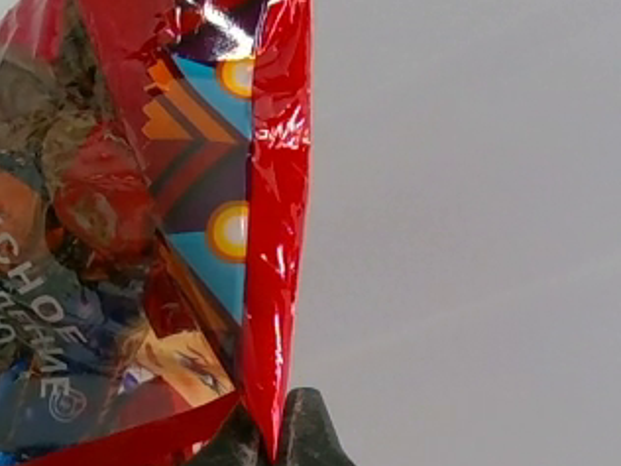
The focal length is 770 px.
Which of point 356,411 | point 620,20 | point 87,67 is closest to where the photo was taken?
point 87,67

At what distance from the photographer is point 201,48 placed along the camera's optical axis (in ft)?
0.370

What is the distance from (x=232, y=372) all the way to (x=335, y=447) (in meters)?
0.018

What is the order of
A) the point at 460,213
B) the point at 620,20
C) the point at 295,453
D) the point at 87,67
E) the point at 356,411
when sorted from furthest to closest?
the point at 356,411 → the point at 460,213 → the point at 620,20 → the point at 87,67 → the point at 295,453

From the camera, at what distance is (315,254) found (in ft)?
2.135

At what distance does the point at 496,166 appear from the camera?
0.591 meters

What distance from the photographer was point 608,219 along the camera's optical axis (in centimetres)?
57.0

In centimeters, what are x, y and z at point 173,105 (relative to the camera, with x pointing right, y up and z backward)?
(-1.9, 1.7, -11.0)

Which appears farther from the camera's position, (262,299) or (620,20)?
(620,20)

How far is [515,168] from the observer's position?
0.586 meters

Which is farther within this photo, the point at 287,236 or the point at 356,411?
the point at 356,411

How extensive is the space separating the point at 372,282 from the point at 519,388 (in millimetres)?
147

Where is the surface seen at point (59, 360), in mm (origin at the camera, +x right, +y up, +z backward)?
(-45, -23, -136)

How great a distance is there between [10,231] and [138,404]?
0.037m

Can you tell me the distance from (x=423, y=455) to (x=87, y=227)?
1.870 ft

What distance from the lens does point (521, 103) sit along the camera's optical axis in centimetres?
57.6

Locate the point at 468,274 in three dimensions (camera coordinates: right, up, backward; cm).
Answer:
(12.6, -3.3, -61.2)

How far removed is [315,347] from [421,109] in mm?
218

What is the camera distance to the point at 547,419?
60.9cm

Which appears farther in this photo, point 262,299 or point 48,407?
point 48,407

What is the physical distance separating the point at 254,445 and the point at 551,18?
518mm

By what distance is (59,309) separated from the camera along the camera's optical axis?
0.443ft

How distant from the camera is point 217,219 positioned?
0.351ft
